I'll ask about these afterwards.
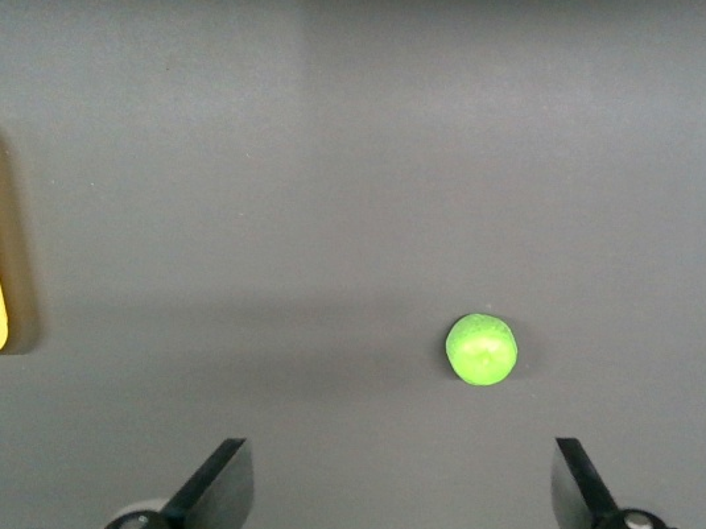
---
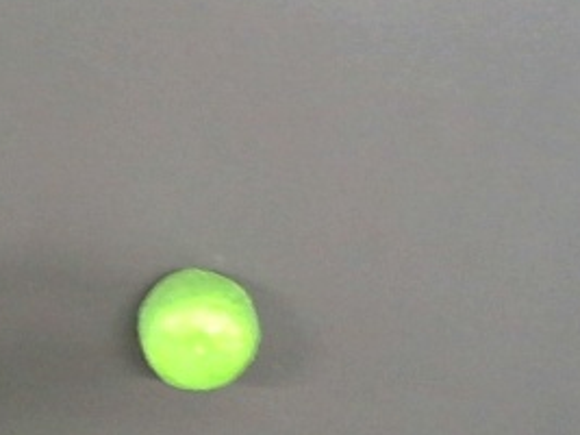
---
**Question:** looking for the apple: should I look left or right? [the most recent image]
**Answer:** Left.

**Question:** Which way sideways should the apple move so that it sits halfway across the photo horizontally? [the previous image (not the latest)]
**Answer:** Left.

